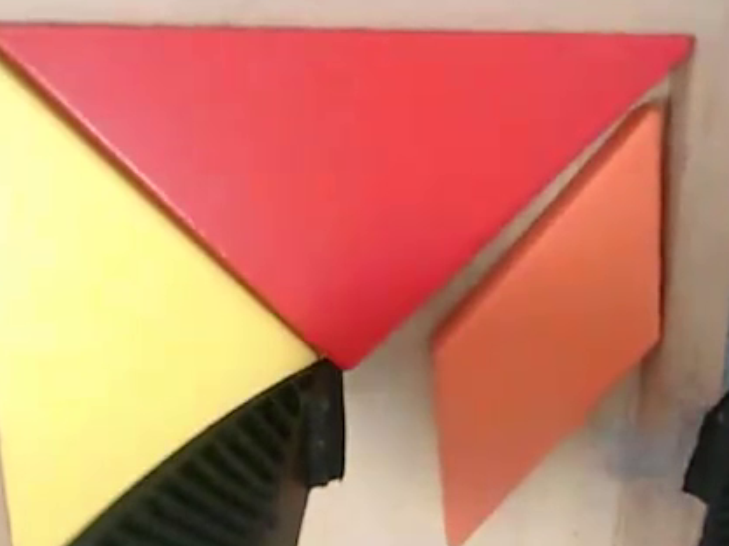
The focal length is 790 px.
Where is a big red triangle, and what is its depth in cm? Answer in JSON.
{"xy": [338, 172], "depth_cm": 12.2}
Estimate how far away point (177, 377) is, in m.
0.13
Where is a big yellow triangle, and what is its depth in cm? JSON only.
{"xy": [93, 345], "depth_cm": 12.9}
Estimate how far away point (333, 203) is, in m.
0.12
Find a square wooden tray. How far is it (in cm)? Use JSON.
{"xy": [712, 153], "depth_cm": 12.2}
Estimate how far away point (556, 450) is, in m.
0.14
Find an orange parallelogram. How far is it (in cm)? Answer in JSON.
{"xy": [555, 329], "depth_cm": 12.6}
